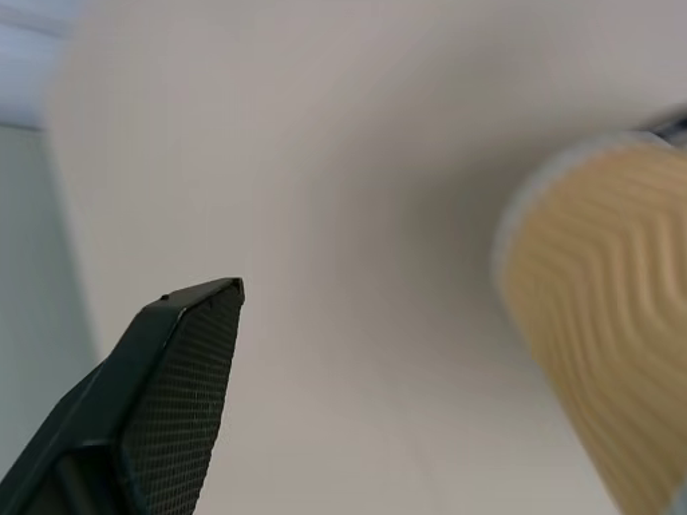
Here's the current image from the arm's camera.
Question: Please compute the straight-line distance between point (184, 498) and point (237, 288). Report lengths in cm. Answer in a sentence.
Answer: The distance of point (184, 498) from point (237, 288) is about 3.9 centimetres.

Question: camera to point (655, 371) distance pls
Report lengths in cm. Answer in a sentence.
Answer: Seen from the camera, point (655, 371) lies at a depth of 10.4 centimetres.

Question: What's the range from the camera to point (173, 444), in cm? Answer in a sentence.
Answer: Point (173, 444) appears at a camera distance of 7.1 centimetres.

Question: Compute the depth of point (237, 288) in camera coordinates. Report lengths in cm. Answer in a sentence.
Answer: From the viewpoint of this photo, point (237, 288) is 10.1 centimetres away.

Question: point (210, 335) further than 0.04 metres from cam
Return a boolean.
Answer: True

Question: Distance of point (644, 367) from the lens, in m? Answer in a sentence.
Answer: Point (644, 367) appears at a camera distance of 0.106 metres.

